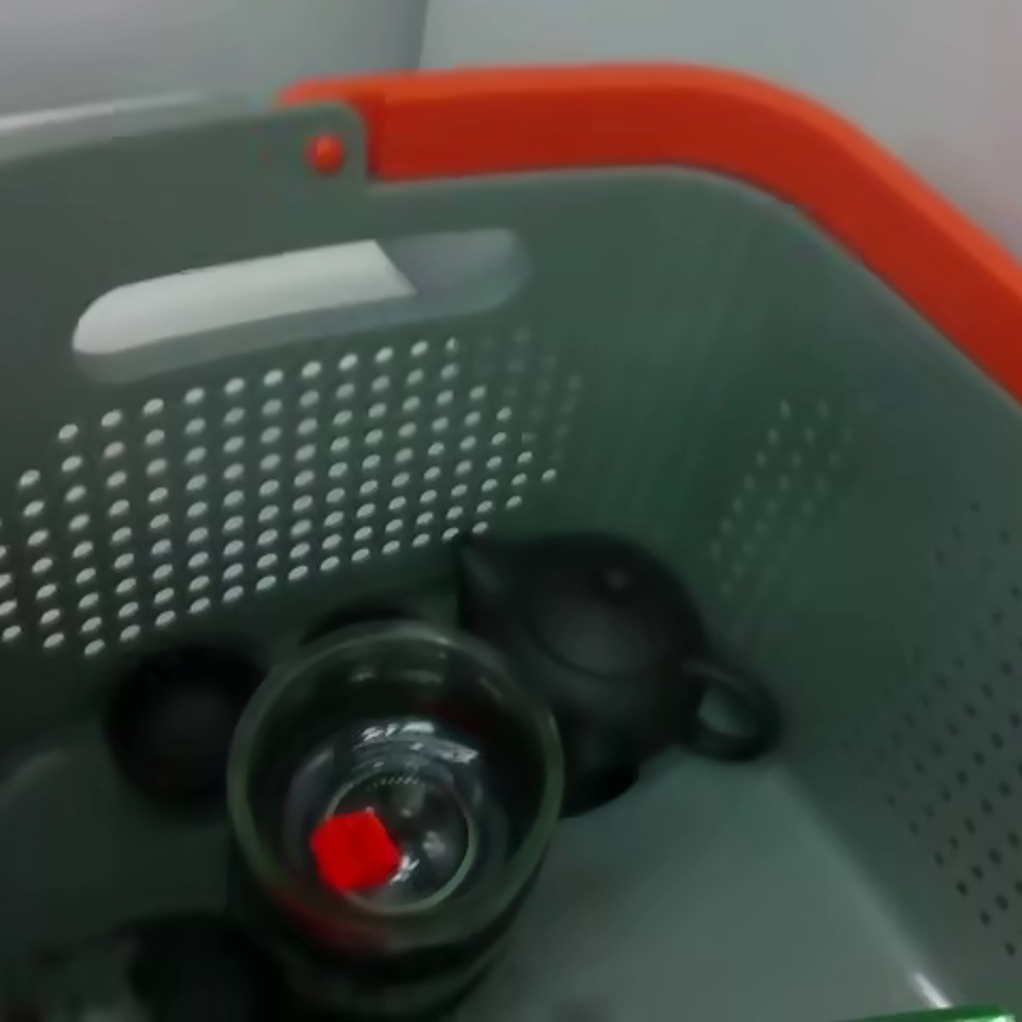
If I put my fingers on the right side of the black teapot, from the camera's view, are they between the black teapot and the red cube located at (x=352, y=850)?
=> no
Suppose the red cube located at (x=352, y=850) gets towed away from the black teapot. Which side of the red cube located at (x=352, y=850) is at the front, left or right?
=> left
